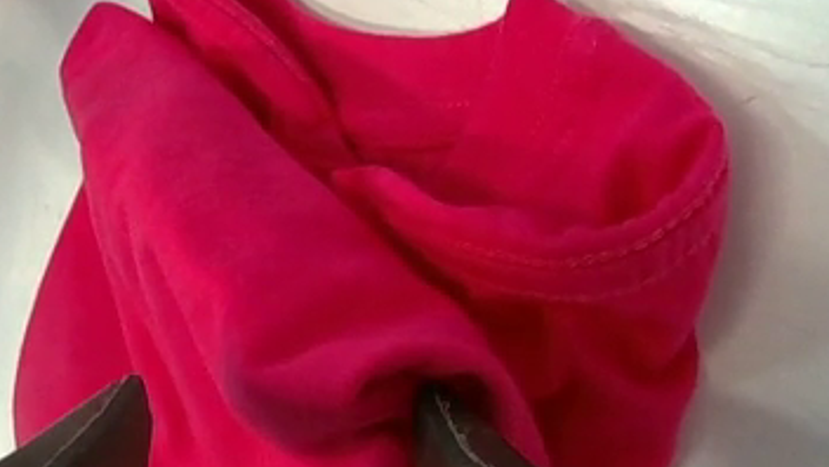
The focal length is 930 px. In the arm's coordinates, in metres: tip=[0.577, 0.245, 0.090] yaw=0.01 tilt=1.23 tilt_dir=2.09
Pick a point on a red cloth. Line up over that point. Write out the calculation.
Red cloth: pixel (330, 215)
Where the gripper would land: (279, 402)
Gap right in the picture ≈ -0.014 m (measured in the arm's xy plane; from this camera angle, the point appears right of the landing spot)
Gap up in the picture ≈ 0.034 m
Picture right, in the arm's axes = (cos(yaw), sin(yaw)) = (cos(0.01), sin(0.01)) = (1.000, 0.010)
Picture up, in the arm's axes = (-sin(yaw), cos(yaw)) = (-0.010, 1.000)
Move = gap right × picture right + gap up × picture up = -0.014 × (1.000, 0.010) + 0.034 × (-0.010, 1.000) = (-0.014, 0.034) m
Goal = tip + move = (0.577, 0.245) + (-0.014, 0.034) = (0.563, 0.279) m
Length of the move = √((-0.014)² + 0.034²) = 0.037 m
Lined up before moving (within 0.02 m)? 0.037 ≥ 0.02, so no
